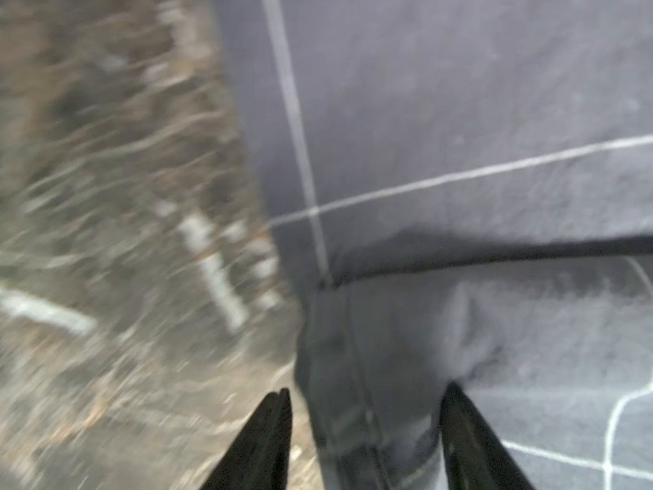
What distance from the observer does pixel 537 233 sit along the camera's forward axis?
7.6 cm

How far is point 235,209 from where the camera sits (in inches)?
3.81

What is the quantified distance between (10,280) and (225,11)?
113mm

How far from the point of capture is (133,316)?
0.393 ft

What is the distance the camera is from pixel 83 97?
9.5cm

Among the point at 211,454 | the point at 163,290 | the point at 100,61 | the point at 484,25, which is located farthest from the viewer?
the point at 211,454

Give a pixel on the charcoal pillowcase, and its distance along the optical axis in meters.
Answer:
(513, 95), 0.064 meters

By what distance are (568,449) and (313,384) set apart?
3.12 inches

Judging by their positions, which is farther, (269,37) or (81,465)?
(81,465)

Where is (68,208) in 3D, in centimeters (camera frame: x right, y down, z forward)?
(-7.7, -1.1, 10.9)

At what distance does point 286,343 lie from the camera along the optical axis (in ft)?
0.362

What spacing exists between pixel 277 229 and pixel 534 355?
0.257 ft

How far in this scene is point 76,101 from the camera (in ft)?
0.315

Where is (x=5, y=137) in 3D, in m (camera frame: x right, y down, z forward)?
(-0.091, -0.029, 0.105)

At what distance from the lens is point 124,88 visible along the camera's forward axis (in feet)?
0.300

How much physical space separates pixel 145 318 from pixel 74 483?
98 mm

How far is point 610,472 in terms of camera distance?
8.8cm

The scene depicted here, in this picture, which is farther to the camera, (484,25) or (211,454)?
(211,454)
